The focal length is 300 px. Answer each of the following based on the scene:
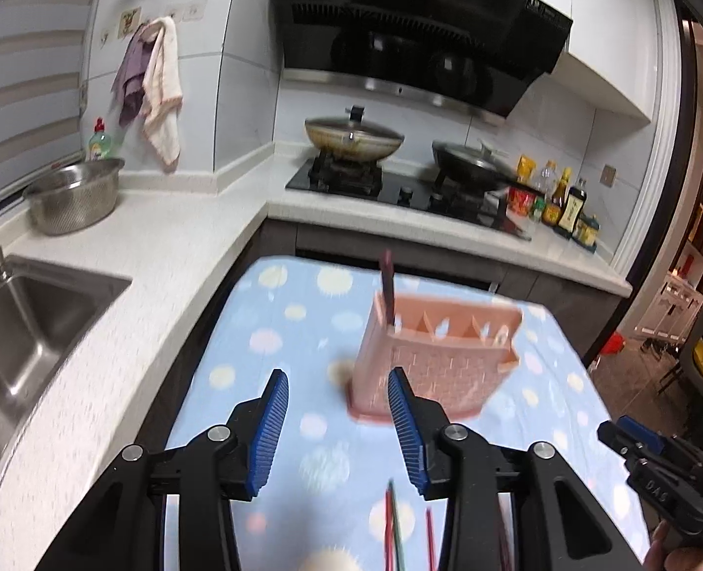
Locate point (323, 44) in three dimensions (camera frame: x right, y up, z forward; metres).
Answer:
(-0.082, 0.835, 0.801)

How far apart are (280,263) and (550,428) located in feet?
1.751

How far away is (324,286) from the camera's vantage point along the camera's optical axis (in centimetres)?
51.9

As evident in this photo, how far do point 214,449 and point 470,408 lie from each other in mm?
350

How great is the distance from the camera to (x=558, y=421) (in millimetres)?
356

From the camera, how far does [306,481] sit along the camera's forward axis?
0.250 metres

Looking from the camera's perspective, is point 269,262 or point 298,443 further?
point 269,262

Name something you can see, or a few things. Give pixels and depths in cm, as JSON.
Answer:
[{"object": "desk", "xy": [282, 321], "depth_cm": 43.3}, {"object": "pink basket", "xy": [427, 366], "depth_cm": 27.3}]

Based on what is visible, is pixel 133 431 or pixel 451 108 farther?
pixel 451 108

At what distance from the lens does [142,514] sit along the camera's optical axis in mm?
41

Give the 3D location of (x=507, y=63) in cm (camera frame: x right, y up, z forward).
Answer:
(53.6, 75.2, 71.8)

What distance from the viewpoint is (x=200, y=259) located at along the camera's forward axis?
0.429 meters

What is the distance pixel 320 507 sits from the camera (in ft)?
0.753

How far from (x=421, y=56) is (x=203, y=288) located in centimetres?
101.1

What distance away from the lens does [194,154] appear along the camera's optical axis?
0.611m

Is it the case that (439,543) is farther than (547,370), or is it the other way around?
(547,370)

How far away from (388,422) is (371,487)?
8.6 centimetres

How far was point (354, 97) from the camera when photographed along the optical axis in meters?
1.029
